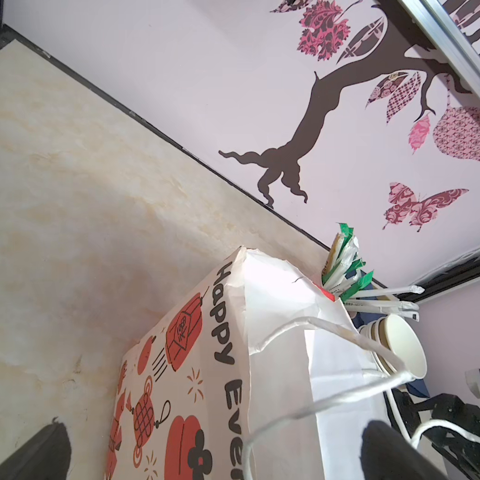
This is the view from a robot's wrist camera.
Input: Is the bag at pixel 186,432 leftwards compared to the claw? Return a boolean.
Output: True
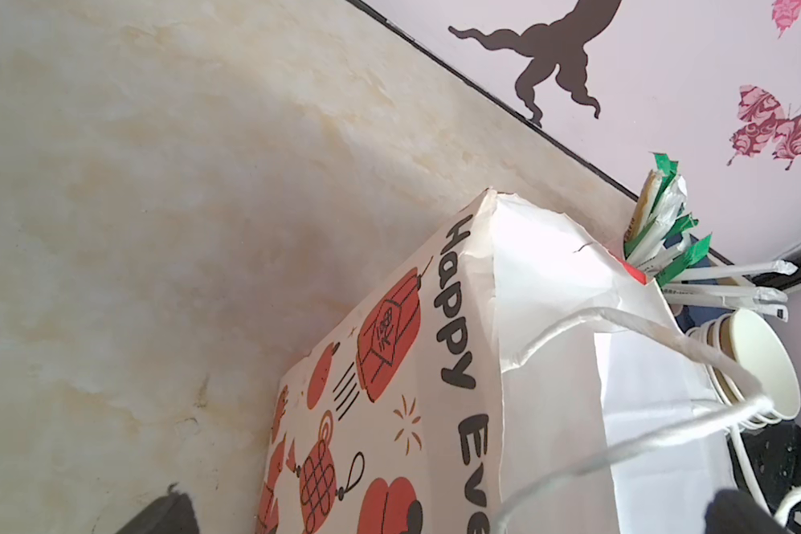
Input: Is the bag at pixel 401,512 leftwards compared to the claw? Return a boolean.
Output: True
